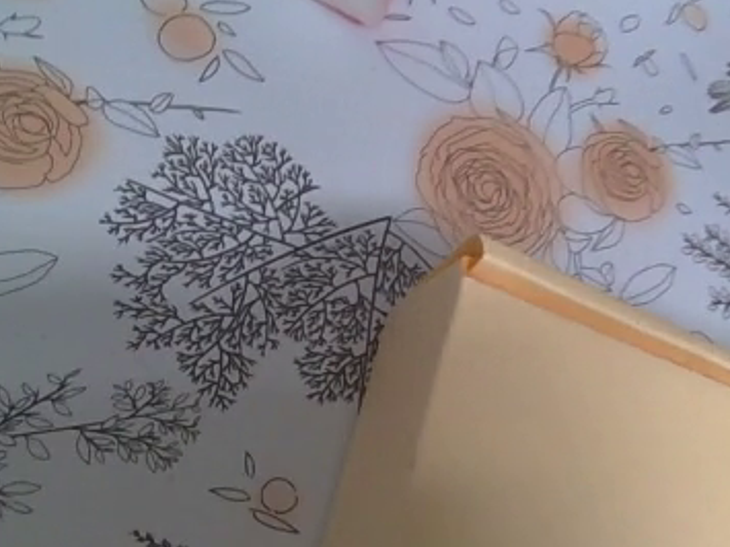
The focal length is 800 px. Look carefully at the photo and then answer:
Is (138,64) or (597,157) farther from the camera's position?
(597,157)

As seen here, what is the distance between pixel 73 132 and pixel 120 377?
0.169 ft

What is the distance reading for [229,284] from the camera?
0.557 feet

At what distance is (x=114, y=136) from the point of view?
6.80 inches

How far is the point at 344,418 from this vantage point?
6.62 inches

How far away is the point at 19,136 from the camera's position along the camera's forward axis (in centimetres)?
16.6

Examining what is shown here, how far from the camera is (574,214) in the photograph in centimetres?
20.5

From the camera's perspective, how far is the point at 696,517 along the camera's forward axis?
13.6 cm

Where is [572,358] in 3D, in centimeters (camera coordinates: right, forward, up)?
(3.6, 13.8, -1.5)

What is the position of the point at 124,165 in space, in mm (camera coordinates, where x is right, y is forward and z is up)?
(-49, 171, 22)

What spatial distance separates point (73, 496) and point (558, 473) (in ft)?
0.29

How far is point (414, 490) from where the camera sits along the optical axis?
0.406 feet

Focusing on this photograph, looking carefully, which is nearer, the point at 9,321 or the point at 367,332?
the point at 9,321

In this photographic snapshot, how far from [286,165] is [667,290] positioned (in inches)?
4.07

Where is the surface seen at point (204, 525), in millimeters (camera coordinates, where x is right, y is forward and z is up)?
(-31, 152, -49)

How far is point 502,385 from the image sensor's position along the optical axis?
0.13 metres

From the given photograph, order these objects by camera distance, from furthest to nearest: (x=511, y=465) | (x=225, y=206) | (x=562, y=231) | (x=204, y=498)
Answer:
(x=562, y=231) > (x=225, y=206) > (x=204, y=498) > (x=511, y=465)

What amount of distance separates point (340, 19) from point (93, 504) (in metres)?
0.12

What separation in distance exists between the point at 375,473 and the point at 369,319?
0.04 m

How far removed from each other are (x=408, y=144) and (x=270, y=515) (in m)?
0.09

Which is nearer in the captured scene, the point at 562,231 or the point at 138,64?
the point at 138,64

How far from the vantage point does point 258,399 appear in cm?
16.4

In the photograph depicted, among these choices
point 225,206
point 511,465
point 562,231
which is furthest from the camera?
point 562,231
